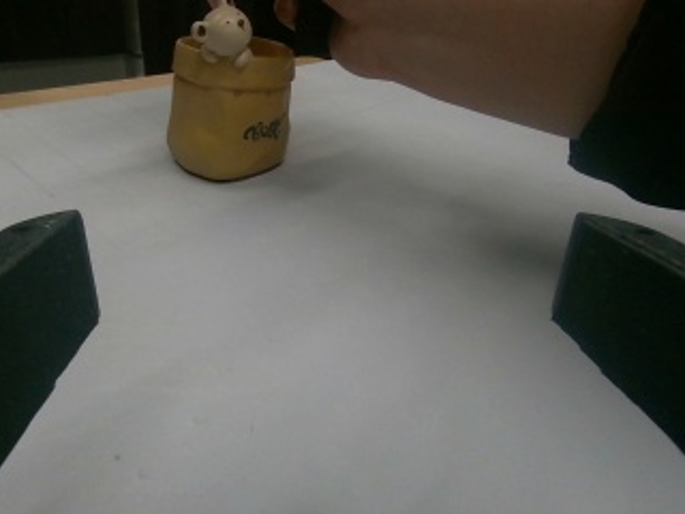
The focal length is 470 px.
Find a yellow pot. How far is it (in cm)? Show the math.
Position in the image: (230, 103)
Edges: (173, 87), (290, 96)
Size in pixels = sqrt((290 - 173)**2 + (96 - 87)**2) = 117 px
True size ~ 7.4 cm
Depth = focal length * true size / size in pixels = 470 * 7.4 / 117 = 29.7 cm
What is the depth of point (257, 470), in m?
0.148
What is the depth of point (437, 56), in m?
0.234
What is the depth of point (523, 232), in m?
0.303
